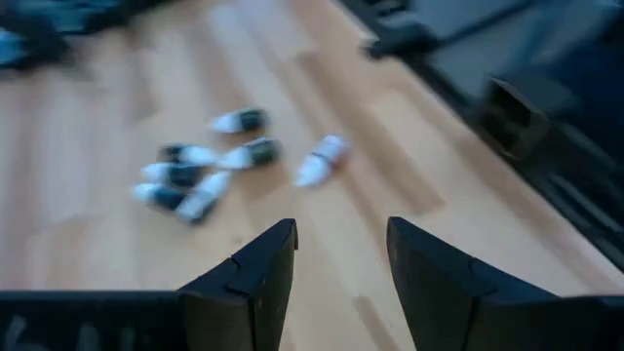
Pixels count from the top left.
**Question:** I need the actual distance from the surface at (461, 41) to the surface at (604, 160), not the on-screen one. Use a full sentence.
**Answer:** As the crow flies, the surface at (461, 41) to the surface at (604, 160) is 169 millimeters.

**Question:** How far back is the surface at (454, 79) relative to the surface at (436, 303), as seen by the camera? Use a full sentence.
**Answer:** The range offset of the surface at (454, 79) beyond the surface at (436, 303) is 201 millimeters.

**Question:** Please tell me whether the surface at (192, 132) or the surface at (604, 160) is farther from the camera. Use a full sentence.
**Answer:** Out of the surface at (192, 132) and the surface at (604, 160), the one further from the camera is the surface at (192, 132).

**Question:** I want to know how far the surface at (561, 38) is from the camera. Use a full sentence.
**Answer:** The camera is separated from the surface at (561, 38) by 271 millimeters.

**Question:** What depth does the camera see the surface at (44, 255) at? Use a full sentence.
**Answer:** The distance between the lens and the surface at (44, 255) is 261 millimeters.

**Question:** The surface at (461, 41) is how far from the camera? Use a full sentence.
**Answer:** The camera is separated from the surface at (461, 41) by 294 millimeters.

